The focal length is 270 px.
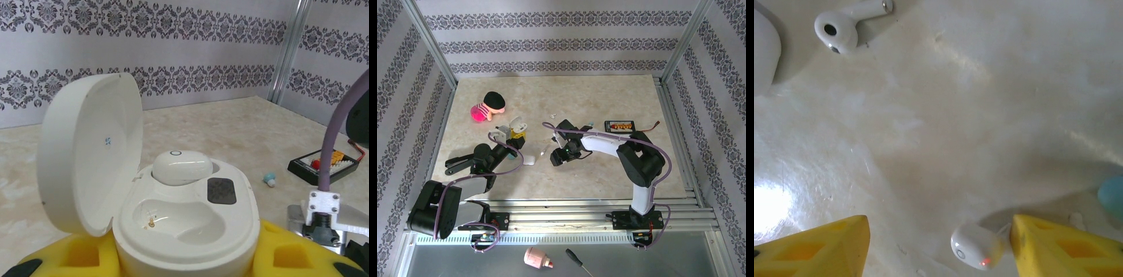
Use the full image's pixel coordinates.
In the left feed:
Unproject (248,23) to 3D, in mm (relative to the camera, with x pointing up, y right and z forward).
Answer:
(315, 177, 722)

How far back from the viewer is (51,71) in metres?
0.48

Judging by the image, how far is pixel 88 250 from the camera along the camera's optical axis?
69 mm

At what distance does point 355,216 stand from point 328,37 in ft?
2.35

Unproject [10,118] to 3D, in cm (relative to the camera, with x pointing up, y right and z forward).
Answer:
(3.7, -31.7, 47.6)

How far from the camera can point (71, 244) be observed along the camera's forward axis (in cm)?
6.8

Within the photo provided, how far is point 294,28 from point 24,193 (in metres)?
0.83

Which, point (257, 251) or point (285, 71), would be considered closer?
point (257, 251)

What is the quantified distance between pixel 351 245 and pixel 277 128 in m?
0.45

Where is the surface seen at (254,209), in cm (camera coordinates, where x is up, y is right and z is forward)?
(-2.0, 2.0, 7.5)

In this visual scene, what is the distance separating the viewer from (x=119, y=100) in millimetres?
91

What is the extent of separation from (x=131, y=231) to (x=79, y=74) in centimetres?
51.1

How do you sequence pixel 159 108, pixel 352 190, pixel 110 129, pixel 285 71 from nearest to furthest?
pixel 110 129, pixel 352 190, pixel 159 108, pixel 285 71

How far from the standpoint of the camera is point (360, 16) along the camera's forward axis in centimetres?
68.4

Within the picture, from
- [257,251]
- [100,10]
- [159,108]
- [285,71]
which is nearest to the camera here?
[257,251]

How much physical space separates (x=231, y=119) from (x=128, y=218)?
62.0 centimetres

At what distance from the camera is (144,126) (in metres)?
0.56

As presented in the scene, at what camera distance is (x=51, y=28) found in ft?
1.49

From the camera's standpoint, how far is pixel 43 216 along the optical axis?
0.31m

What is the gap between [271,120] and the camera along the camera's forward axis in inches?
27.73

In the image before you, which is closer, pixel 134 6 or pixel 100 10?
pixel 100 10

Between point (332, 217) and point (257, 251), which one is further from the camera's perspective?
point (332, 217)

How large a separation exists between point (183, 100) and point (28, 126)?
37.1 cm
